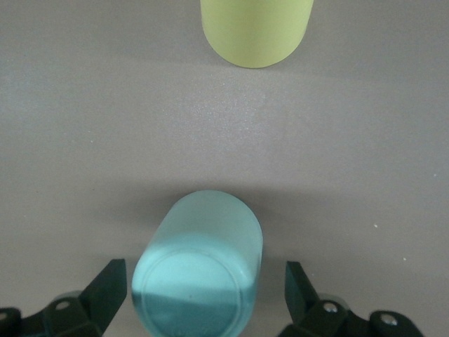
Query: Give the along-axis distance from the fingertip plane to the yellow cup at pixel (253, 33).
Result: Moving straight along its axis, the tool tip reaches the level of the yellow cup at pixel (253, 33) after 0.6 cm.
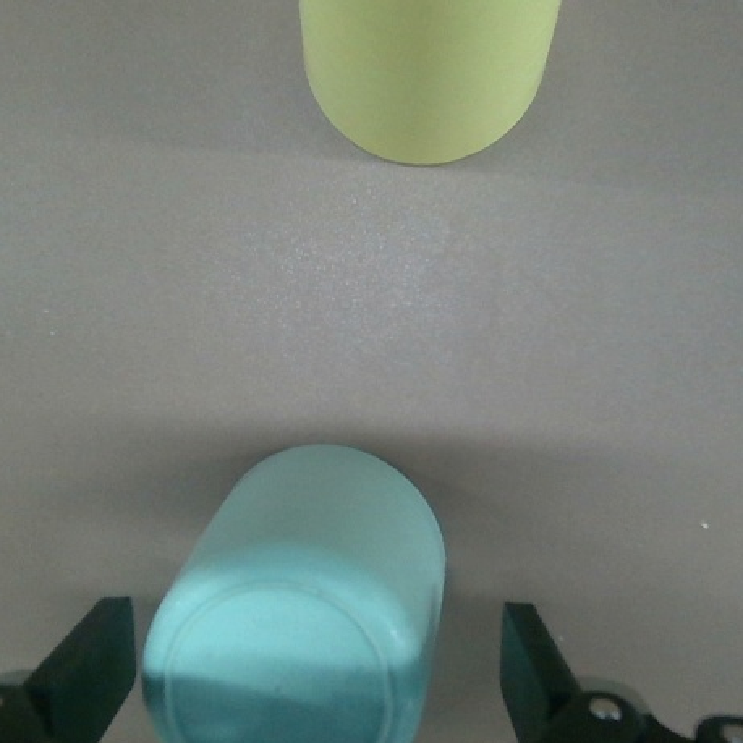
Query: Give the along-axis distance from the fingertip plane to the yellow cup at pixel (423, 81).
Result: Moving straight along its axis, the tool tip reaches the level of the yellow cup at pixel (423, 81) after 0.6 cm.
